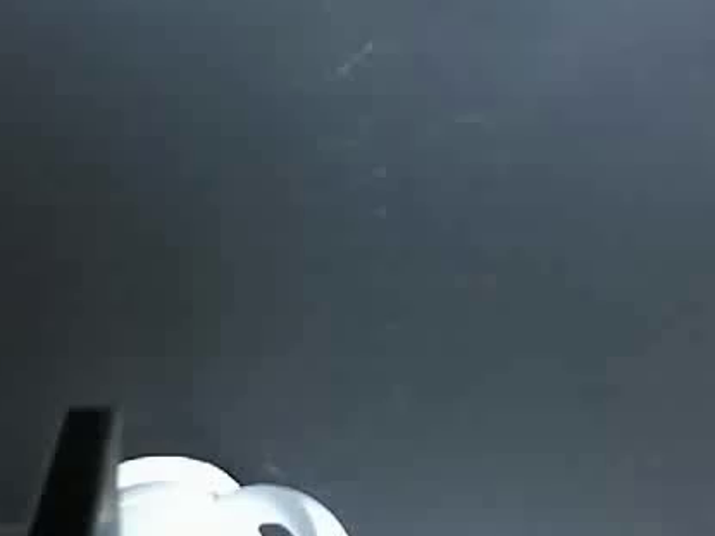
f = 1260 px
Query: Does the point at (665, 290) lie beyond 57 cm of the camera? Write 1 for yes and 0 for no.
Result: 1
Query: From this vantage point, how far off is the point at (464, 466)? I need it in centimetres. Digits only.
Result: 81.5
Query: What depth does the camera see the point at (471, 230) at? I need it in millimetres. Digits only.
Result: 734
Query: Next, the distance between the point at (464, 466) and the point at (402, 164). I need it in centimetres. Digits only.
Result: 22.0
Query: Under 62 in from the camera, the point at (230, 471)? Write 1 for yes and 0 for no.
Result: 1
